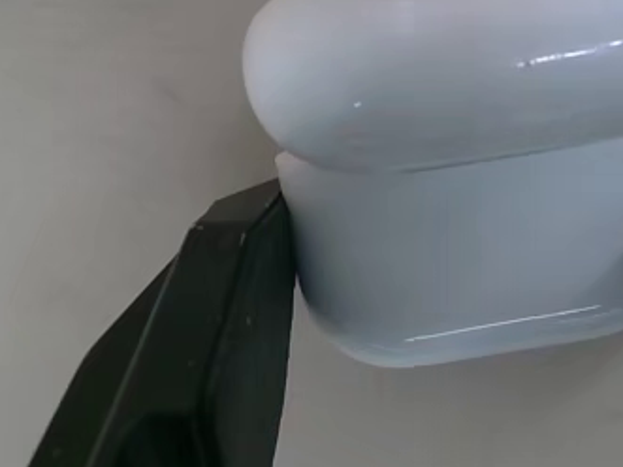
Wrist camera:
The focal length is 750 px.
What's the range from the camera to the white case @ <479, 162>?
0.080 m.
Which one's further back, the spot at <70, 98> or the spot at <296, 14>?
The spot at <70, 98>.
Compute the depth of the spot at <467, 253> in camera coordinates.
0.086 m.
